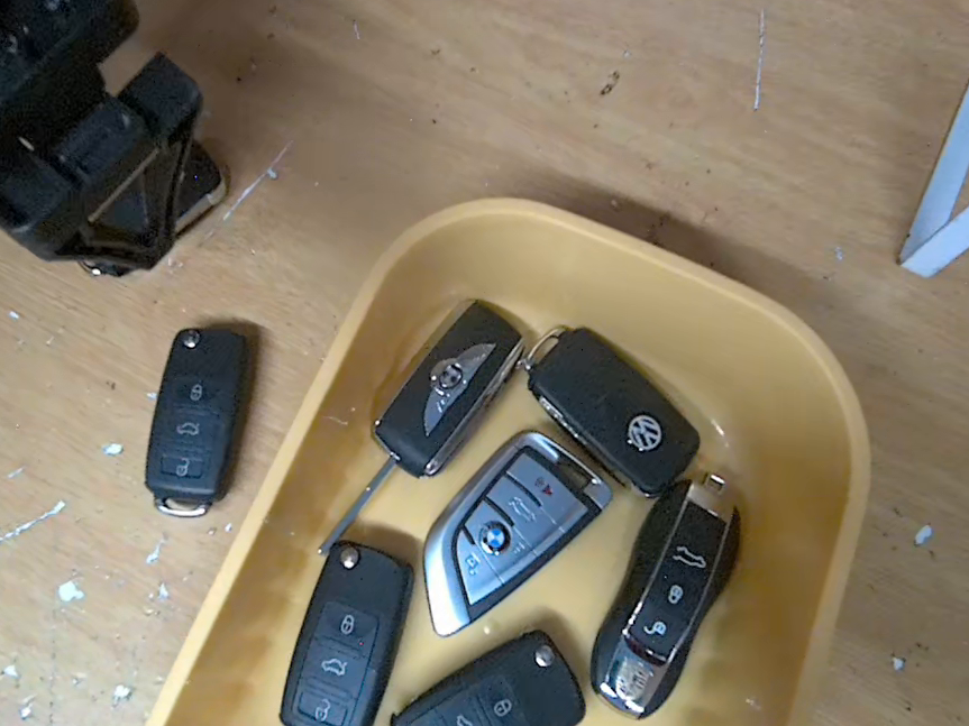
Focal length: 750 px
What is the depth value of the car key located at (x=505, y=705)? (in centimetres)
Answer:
25.5 cm
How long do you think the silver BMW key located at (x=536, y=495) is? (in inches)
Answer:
2.9 in
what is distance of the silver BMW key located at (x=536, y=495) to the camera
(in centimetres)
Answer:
27.7 cm
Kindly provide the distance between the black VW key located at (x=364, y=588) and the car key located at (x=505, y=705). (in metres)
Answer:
0.060 m
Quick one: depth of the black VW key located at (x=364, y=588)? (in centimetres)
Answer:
26.9 cm
